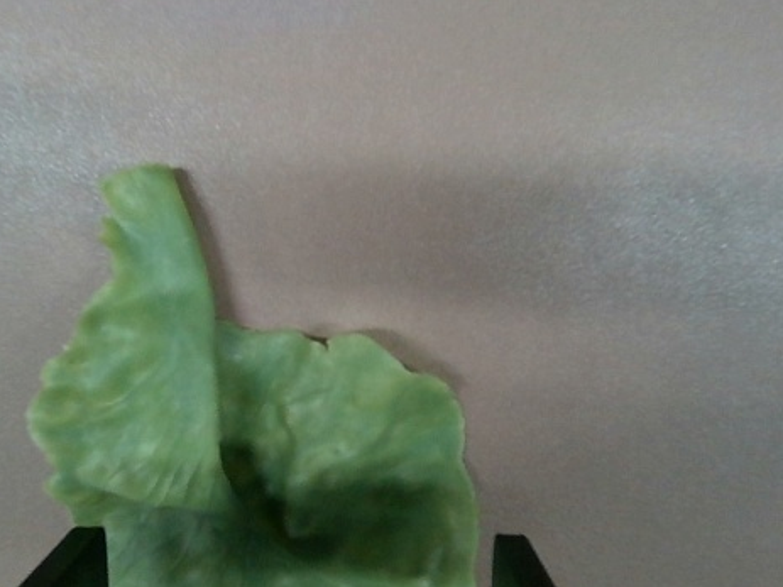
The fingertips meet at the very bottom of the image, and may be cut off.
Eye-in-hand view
lateral delta fingertips to the crinkled green lettuce at pixel (278, 538)

Left by 0.6 cm.

For this image, determine the depth of the crinkled green lettuce at pixel (278, 538).

16.7 cm.

